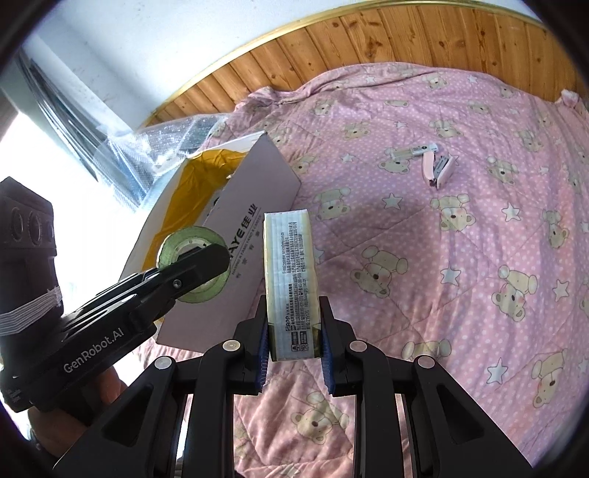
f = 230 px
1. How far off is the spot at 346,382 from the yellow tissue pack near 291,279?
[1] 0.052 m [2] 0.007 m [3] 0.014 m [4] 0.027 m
[1]
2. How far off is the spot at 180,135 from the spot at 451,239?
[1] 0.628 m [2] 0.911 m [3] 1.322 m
[2]
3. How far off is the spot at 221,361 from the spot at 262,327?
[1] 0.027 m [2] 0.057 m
[1]
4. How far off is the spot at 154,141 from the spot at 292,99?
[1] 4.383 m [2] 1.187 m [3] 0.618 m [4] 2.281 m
[3]
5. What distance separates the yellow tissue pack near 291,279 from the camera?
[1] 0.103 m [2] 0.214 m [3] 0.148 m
[1]
